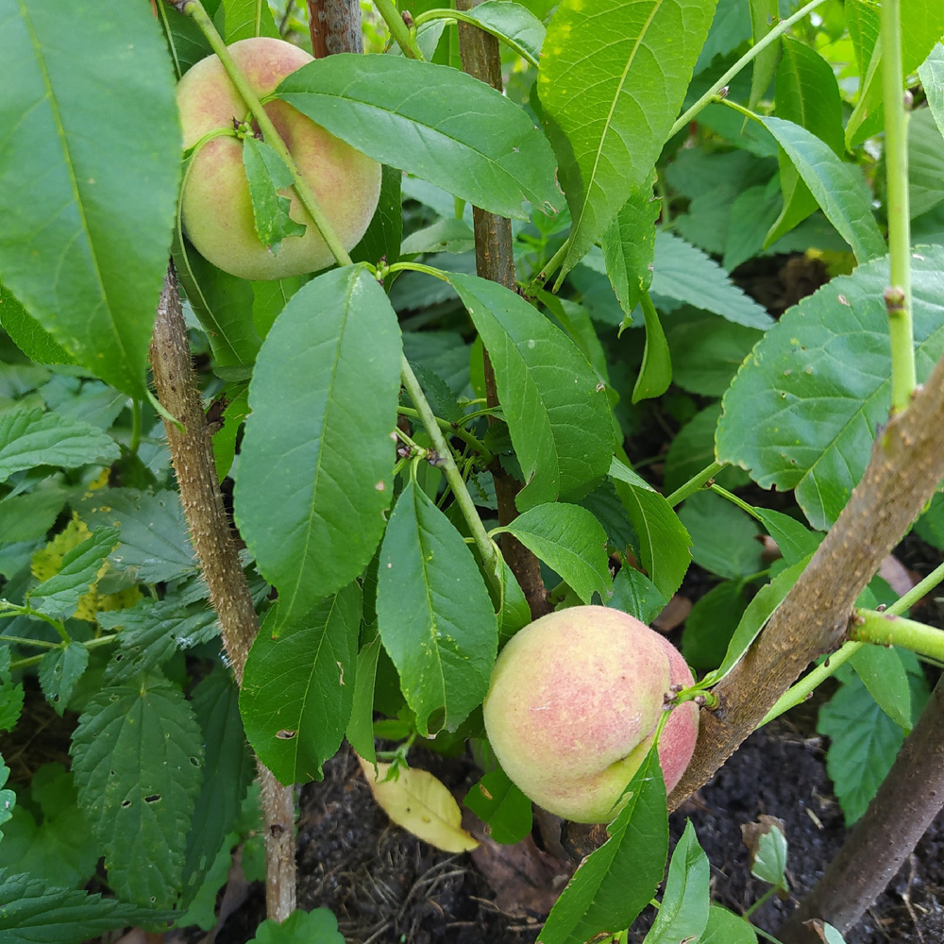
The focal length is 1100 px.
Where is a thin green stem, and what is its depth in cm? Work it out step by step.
Location: (455, 478)
Edge pixels: (402, 359), (500, 593)
Span in pixels = √((500 - 402)² + (593 - 359)²) = 254 px
Real span ≈ 6.6 cm
Depth = focal length · real span / span in pixels = 1100 · 6.6 / 254 = 28.6 cm
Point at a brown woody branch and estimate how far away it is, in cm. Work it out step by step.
Location: (216, 561)
Edge pixels: (169, 268), (292, 910)
Span in pixels = √((292 - 169)² + (910 - 268)²) = 654 px
Real span ≈ 19.4 cm
Depth = focal length · real span / span in pixels = 1100 · 19.4 / 654 = 32.6 cm
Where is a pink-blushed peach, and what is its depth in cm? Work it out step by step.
Location: (227, 175)
Edge pixels: (214, 56), (309, 271)
Span in pixels = √((309 - 214)² + (271 - 56)²) = 235 px
Real span ≈ 5.7 cm
Depth = focal length · real span / span in pixels = 1100 · 5.7 / 235 = 26.7 cm
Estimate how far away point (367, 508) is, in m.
0.248
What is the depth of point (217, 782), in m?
0.432
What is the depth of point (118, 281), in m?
0.215
